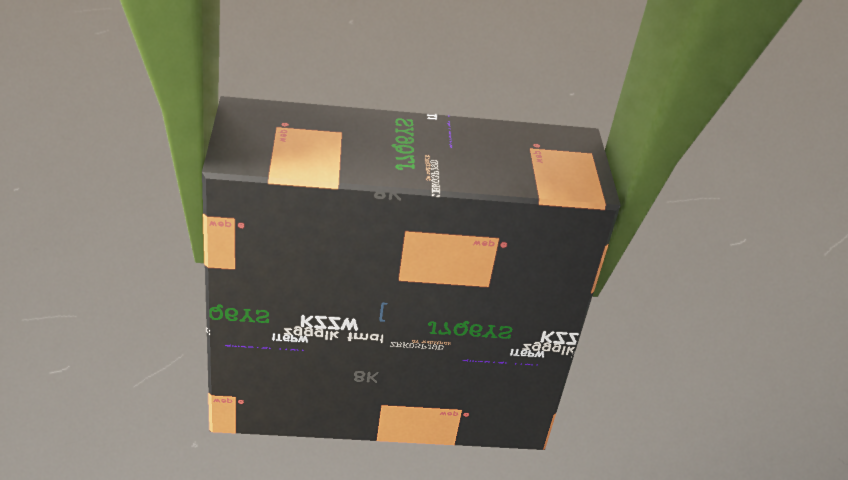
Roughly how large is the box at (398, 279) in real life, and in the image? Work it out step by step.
Actual span ≈ 7.9 cm
Endpoints: (205, 263), (591, 296)
Span in the image = √((591 − 205)² + (296 − 263)²) = 387 px
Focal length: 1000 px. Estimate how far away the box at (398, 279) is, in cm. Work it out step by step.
Distance from the camera = focal length × actual span ÷ span in the image = 1000 × 7.9 ÷ 387 = 20.4 cm
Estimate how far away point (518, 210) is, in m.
0.19
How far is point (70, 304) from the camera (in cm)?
55.2
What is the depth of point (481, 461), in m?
0.45
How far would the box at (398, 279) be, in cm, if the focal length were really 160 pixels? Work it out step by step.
Distance from the camera = focal length × actual span ÷ span in the image = 160 × 7.9 ÷ 387 = 3.3 cm
